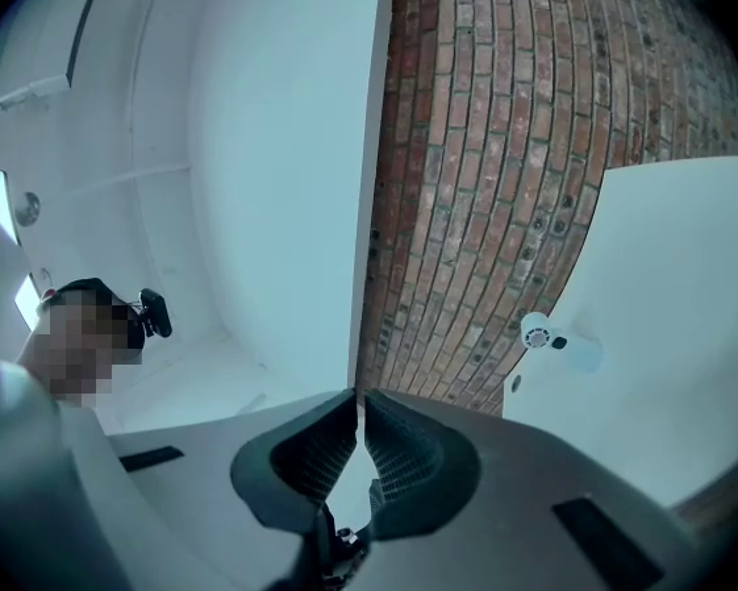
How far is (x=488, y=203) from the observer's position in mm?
491

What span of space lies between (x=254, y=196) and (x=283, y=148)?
0.987ft

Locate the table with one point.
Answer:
[671,320]

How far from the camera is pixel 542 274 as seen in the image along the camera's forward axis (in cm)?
48.5

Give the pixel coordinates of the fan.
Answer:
(554,342)

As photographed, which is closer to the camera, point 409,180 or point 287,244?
point 409,180

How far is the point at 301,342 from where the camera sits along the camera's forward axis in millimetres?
1069

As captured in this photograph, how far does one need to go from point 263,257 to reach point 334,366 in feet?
2.214

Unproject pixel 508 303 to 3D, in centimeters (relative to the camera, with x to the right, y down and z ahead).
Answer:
(44.9, 2.8, 57.5)

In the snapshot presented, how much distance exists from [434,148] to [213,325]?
2.251 metres

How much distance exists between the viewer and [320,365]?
42.11 inches

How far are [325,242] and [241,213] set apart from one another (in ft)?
2.010

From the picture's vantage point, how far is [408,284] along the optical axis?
0.746 meters

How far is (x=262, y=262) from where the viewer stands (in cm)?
95.2

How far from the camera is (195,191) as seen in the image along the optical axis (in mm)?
1121

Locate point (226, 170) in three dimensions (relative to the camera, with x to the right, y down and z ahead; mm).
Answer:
(-764, -676, 813)

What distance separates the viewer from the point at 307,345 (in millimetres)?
1052

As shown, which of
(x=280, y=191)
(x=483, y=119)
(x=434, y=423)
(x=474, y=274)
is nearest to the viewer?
(x=434, y=423)

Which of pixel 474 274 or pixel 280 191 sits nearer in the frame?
pixel 474 274
